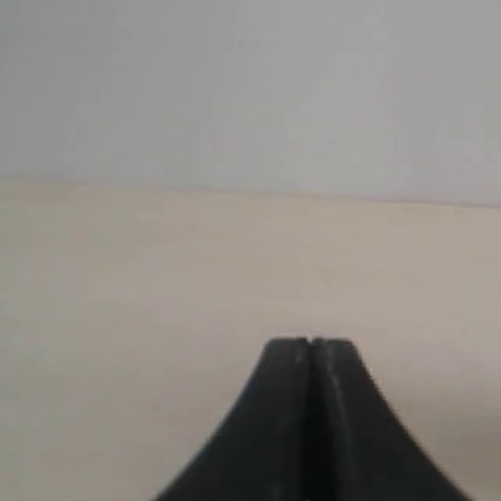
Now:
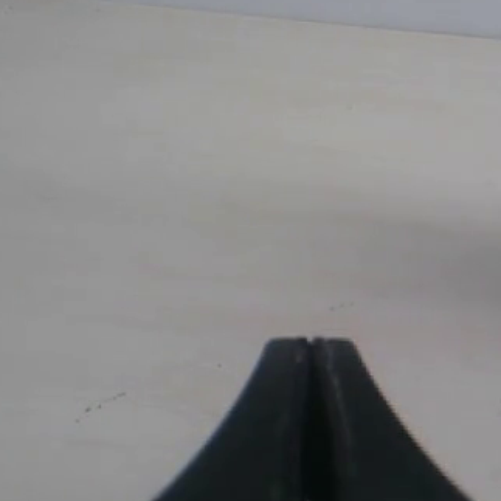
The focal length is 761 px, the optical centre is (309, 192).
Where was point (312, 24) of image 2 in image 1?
[291, 197]
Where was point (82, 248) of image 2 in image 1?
[71, 444]
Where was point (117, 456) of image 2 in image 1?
out of view
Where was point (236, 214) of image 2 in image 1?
[220, 399]
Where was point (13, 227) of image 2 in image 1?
[3, 424]
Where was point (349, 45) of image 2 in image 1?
[326, 217]
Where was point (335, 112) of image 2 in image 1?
[314, 286]
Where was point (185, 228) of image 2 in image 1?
[171, 417]
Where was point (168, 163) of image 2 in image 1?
[154, 348]
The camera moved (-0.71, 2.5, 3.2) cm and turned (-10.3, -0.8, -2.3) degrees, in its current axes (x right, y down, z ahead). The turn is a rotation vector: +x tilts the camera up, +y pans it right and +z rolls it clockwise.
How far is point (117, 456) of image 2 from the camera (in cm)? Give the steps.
Same point in image 1: out of view, so can't triangulate
Depth by eye ≈ 30.6 cm
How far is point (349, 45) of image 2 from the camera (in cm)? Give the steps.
Same point in image 1: (326, 217)
Lens distortion: small
With the camera's turn undone = (326, 217) rotated by (10.3, 0.8, 2.3) degrees = (339, 80)
Parallax in y = 80 − 45 = 35 px
Pixels from centre = 80 − 192 = -112 px
Depth = (focal length × move down − pixels from centre × move ahead) / parallax = (761 × 2.5 − (-112) × 3.2) / 35 = (1902.5 − (-358.4)) / 35 = 2260.9 / 35 = 64.6 cm
